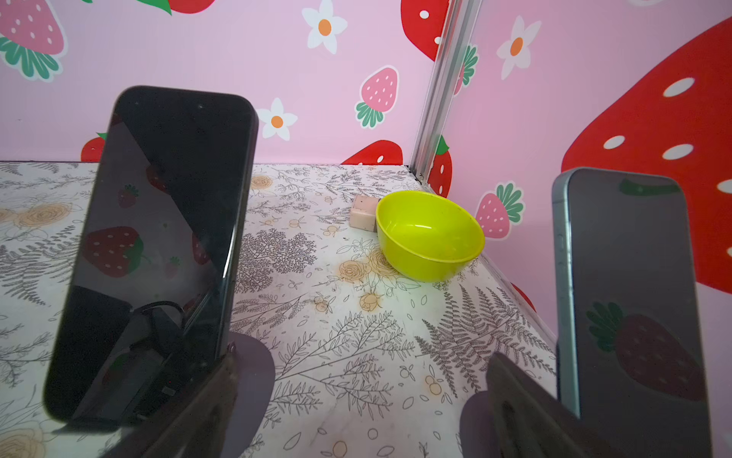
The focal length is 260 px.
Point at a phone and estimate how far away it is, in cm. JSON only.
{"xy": [143, 328], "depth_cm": 11.6}
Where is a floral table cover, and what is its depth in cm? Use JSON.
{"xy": [382, 344], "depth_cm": 21.5}
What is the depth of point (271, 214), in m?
0.325
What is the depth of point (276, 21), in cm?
35.6
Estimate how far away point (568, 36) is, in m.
0.263
